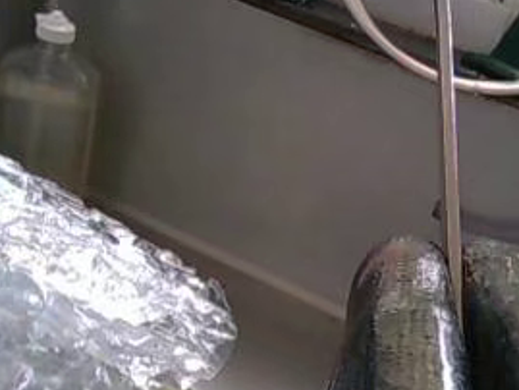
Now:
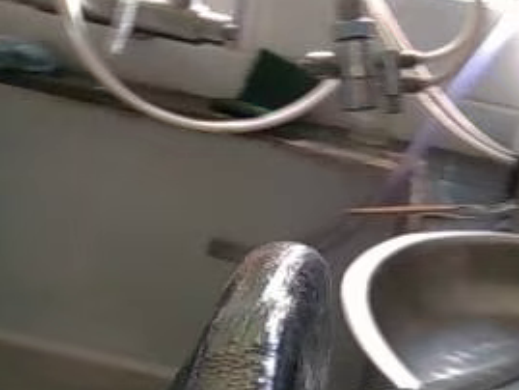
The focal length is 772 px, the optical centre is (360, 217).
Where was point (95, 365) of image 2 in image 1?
[300, 303]
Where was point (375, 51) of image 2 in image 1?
out of view
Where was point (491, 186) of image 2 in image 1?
out of view
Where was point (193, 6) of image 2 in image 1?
out of view
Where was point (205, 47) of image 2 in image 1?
out of view
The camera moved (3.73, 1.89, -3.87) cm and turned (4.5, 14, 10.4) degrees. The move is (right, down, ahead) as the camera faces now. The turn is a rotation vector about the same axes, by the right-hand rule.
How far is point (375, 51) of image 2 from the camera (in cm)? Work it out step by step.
In image 1: out of view, so can't triangulate
Depth ≈ 46.3 cm
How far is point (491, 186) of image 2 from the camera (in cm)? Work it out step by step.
In image 1: out of view, so can't triangulate
Depth ≈ 53.8 cm
